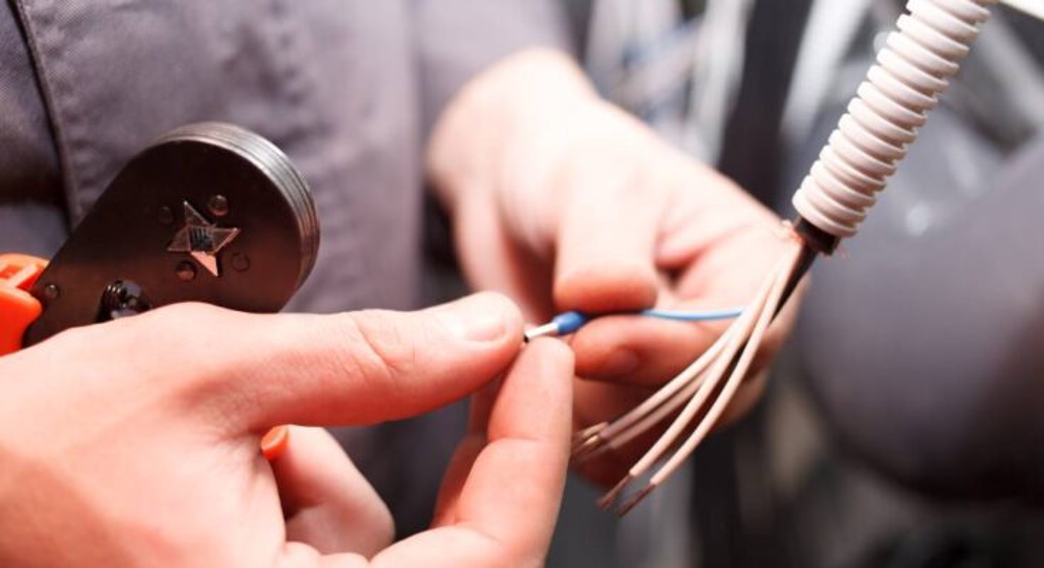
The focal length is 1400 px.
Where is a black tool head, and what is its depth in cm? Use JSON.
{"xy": [186, 233], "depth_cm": 24.8}
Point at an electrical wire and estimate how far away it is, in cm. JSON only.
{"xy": [581, 320], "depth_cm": 29.8}
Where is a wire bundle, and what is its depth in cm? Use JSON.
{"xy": [689, 394], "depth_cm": 28.1}
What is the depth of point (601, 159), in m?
0.35
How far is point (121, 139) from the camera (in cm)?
28.7
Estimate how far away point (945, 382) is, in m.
0.38
